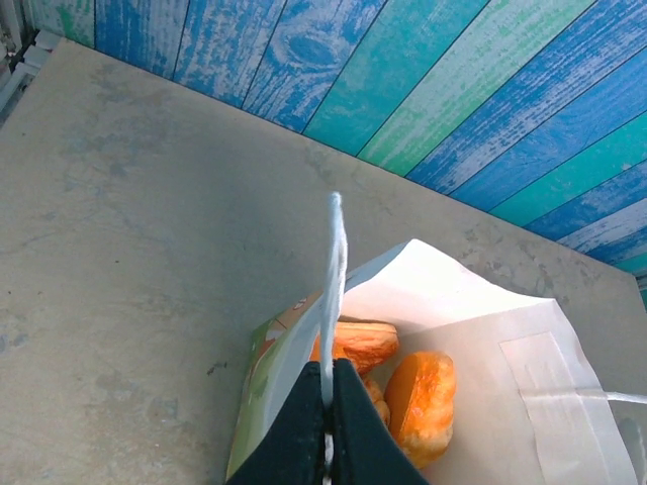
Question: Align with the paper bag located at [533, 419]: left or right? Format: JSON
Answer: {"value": "right"}

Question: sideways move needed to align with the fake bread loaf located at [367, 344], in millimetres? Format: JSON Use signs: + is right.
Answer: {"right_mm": 33}

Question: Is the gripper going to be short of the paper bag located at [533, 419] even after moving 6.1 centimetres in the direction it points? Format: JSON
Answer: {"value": true}

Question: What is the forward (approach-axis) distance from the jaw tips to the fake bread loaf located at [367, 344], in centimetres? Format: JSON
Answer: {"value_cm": 17.9}

